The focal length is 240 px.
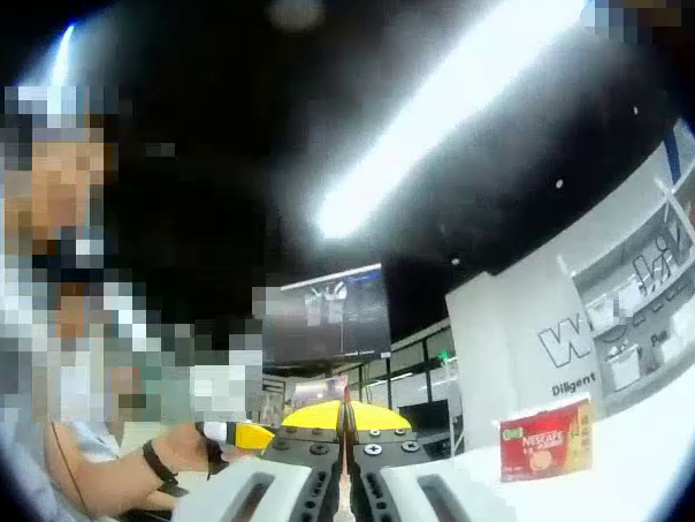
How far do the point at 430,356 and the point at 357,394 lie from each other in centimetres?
186.3

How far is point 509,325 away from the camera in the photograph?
7.764 feet

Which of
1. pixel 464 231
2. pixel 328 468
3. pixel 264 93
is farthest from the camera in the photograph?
pixel 464 231

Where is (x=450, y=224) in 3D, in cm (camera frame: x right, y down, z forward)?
(104.2, -39.2, 230.6)

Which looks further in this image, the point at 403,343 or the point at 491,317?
the point at 403,343

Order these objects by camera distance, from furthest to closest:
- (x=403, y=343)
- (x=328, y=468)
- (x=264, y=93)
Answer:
(x=403, y=343) > (x=264, y=93) > (x=328, y=468)

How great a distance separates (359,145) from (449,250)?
1.554 meters

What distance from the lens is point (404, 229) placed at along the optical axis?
2404 millimetres

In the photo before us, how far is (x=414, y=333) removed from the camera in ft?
13.439

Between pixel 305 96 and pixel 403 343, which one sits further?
pixel 403 343

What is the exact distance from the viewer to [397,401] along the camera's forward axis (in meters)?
3.867

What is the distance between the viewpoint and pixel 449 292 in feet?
10.276

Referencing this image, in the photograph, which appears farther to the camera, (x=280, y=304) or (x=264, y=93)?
(x=264, y=93)

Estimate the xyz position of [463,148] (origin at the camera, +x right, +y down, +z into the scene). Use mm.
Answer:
(950, -964, 1709)

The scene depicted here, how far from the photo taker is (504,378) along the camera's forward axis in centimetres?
199.3

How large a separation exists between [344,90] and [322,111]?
22.2 centimetres

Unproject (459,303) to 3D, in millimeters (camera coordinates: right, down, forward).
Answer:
(1474, 532, 2918)

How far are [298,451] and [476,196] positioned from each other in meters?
2.434

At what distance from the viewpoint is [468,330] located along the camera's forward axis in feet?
8.656

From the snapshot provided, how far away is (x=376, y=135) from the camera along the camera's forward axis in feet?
5.337

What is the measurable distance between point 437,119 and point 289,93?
1.017 m

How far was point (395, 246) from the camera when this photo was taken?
2.573 metres

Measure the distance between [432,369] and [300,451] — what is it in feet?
13.708
